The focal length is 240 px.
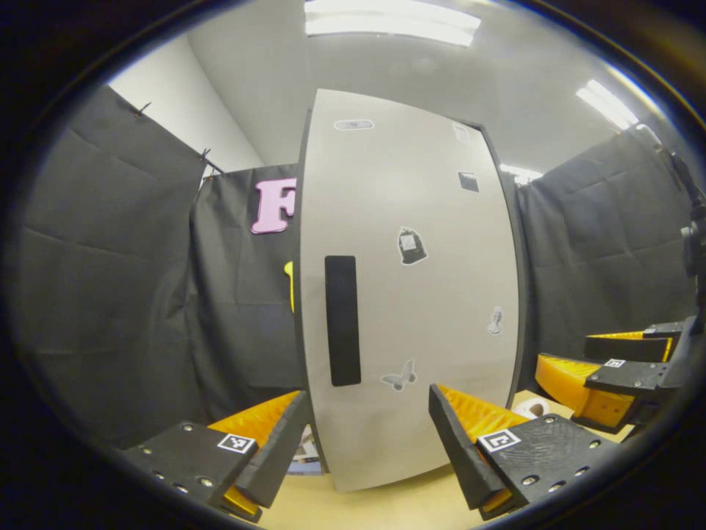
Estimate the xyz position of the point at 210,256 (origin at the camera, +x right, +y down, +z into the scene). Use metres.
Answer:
(-0.682, -0.047, 0.978)

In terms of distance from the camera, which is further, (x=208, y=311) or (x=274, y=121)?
(x=274, y=121)

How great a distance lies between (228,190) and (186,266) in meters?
0.524

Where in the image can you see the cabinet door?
(407, 294)

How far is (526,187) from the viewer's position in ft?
3.293

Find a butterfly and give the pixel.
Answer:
(399,377)

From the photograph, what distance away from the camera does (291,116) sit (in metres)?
2.132

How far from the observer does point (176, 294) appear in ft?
2.760

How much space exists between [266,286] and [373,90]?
7.282 feet

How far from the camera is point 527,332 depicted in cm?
75.3

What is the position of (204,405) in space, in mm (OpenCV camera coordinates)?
(-706, 733, 741)

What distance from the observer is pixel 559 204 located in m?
0.784

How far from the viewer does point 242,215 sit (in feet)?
3.550

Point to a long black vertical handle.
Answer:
[342,320]

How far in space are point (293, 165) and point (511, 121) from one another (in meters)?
2.357

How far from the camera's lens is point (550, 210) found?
0.825 m

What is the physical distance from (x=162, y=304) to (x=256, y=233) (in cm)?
58.5

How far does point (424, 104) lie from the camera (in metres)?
1.778

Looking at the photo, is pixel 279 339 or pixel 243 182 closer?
pixel 279 339

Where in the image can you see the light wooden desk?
(372, 508)
